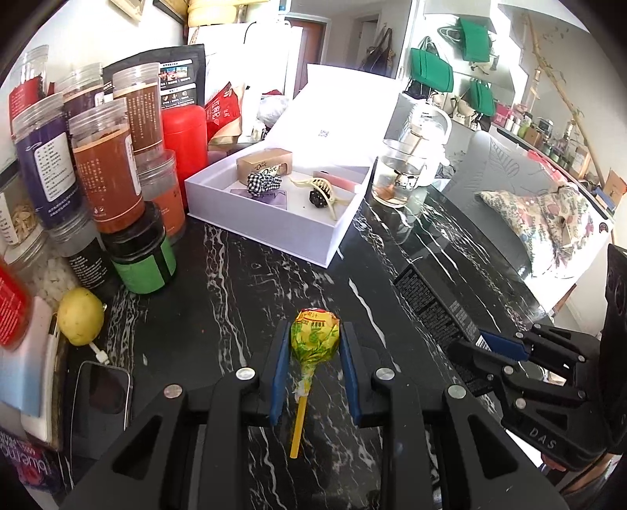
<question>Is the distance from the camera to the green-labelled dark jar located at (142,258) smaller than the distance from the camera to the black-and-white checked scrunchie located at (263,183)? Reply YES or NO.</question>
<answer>YES</answer>
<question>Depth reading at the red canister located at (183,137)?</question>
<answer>25.9 cm</answer>
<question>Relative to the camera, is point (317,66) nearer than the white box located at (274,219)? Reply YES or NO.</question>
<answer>NO</answer>
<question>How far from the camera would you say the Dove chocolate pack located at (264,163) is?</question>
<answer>37.8 cm</answer>
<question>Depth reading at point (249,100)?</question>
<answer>42.6 cm</answer>
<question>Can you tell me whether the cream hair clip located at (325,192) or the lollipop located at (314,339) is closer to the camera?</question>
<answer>The lollipop</answer>
